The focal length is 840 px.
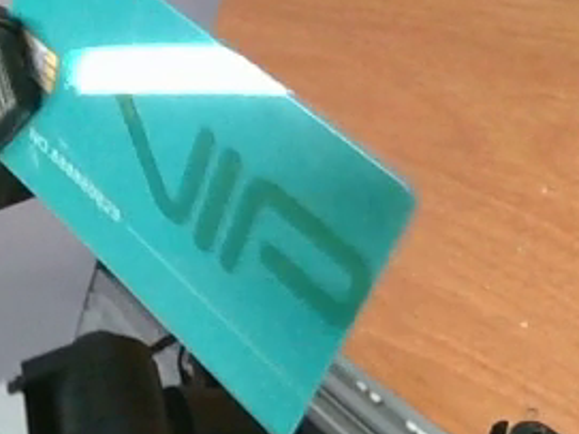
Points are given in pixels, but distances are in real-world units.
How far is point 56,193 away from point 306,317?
2.33 inches

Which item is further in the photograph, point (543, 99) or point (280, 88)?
point (543, 99)

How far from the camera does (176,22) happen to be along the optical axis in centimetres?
12.4

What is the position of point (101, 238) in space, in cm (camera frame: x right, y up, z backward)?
(-3.4, -0.4, -15.0)

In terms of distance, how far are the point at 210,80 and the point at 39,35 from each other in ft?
0.138

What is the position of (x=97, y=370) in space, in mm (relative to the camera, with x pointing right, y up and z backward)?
(-102, -81, -443)

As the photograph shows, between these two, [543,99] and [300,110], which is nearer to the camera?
[300,110]

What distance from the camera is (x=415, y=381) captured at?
1.438 ft

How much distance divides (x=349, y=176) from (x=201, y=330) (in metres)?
0.042

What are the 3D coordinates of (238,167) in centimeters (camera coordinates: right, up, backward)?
(-0.8, 0.7, -12.4)

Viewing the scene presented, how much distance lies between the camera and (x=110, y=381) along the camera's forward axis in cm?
43.9

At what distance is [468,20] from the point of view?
1.462 feet

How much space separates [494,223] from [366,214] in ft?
1.028

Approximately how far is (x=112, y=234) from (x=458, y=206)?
308 mm

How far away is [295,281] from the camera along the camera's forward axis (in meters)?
0.123

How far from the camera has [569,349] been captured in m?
0.370

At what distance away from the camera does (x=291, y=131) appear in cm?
11.6

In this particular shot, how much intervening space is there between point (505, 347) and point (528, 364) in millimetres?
14

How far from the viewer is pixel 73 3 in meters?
0.137

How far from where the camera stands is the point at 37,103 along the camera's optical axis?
150 mm
